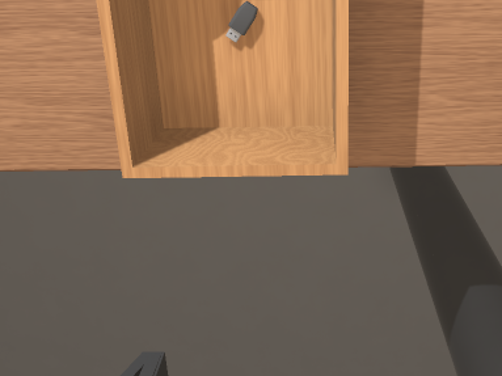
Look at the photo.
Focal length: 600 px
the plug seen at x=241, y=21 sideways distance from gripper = 0.063 m to the left
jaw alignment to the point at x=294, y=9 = 0.030 m to the left; 0.044 m up
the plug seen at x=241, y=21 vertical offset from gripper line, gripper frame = 0.038 m up
